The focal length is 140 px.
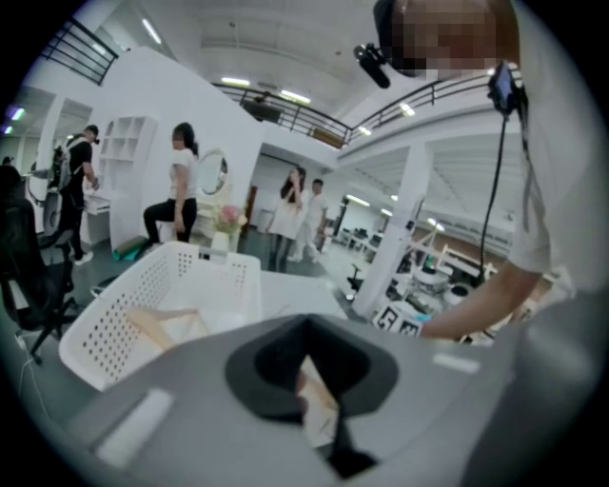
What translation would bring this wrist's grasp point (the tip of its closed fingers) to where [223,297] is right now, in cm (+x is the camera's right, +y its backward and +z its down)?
(-25.5, -27.0, 10.8)

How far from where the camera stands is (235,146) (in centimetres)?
160.5

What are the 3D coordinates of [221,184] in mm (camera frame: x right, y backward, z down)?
(-1173, -1743, -827)

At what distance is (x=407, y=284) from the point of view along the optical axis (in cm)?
136.5

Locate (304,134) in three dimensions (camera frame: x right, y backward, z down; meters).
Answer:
(-0.045, -3.263, -2.887)

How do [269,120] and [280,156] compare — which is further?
[280,156]

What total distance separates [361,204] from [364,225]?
2.901 feet

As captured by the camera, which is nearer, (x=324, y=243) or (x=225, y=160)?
(x=225, y=160)

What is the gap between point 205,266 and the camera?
34.5 centimetres

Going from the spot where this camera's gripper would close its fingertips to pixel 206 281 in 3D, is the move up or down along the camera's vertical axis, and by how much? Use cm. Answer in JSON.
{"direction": "down", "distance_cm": 5.4}

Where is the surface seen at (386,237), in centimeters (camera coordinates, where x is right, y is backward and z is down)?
(100.0, -163.3, -7.5)

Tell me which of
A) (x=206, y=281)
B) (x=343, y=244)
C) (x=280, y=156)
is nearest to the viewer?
(x=206, y=281)

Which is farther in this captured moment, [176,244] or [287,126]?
[287,126]

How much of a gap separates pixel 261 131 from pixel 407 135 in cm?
200.2

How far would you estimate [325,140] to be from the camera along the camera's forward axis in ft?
10.462

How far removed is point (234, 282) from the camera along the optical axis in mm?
378

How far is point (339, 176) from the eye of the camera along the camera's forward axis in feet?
14.526

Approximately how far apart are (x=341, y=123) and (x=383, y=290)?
399.6cm

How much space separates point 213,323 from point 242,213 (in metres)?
0.409

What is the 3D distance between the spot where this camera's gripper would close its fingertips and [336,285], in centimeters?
255.4

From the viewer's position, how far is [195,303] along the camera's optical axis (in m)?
0.356

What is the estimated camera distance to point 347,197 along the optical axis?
195.44 inches

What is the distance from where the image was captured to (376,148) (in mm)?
2022

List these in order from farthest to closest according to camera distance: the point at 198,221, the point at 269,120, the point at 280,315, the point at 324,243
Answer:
the point at 324,243 → the point at 269,120 → the point at 198,221 → the point at 280,315

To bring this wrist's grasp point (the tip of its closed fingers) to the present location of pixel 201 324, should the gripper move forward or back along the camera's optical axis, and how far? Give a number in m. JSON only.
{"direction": "forward", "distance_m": 0.203}

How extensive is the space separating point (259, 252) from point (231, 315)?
250.3 centimetres

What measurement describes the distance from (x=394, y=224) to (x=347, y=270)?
2150 millimetres
